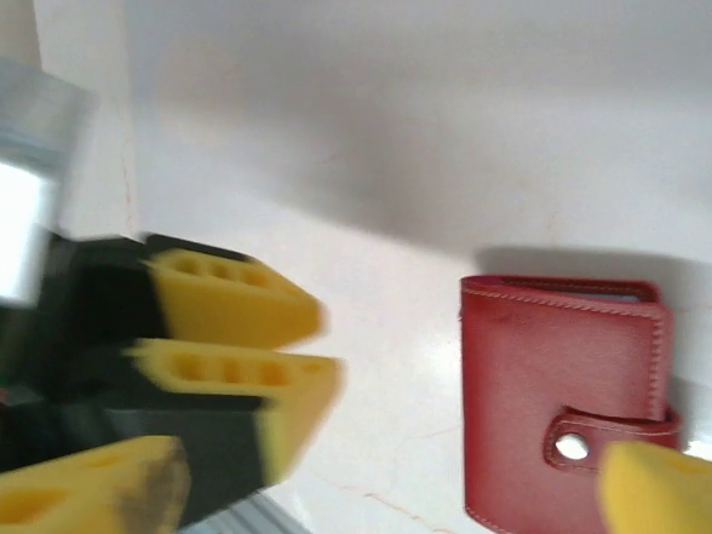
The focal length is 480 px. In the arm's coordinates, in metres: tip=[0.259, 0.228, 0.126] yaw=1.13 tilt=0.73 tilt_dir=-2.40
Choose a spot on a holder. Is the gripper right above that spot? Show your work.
Holder: pixel (563, 412)
Spot straight below the gripper: (563, 346)
Gap right in the image ≈ 0.001 m
Gap up in the image ≈ -0.024 m
Image right, in the arm's axes = (cos(yaw), sin(yaw)) = (cos(1.13), sin(1.13)) = (0.427, 0.904)
Image up, in the arm's axes = (-sin(yaw), cos(yaw)) = (-0.904, 0.427)
Move = gap right × image right + gap up × image up = 0.001 × (0.427, 0.904) + (-0.024) × (-0.904, 0.427) = (0.022, -0.009) m
Target = tip + move = (0.259, 0.228) + (0.022, -0.009) = (0.281, 0.219) m
Length of the move = √(0.022² + (-0.009)²) = 0.024 m
Lined up (within 0.02 m)? 0.024 ≥ 0.02, so no
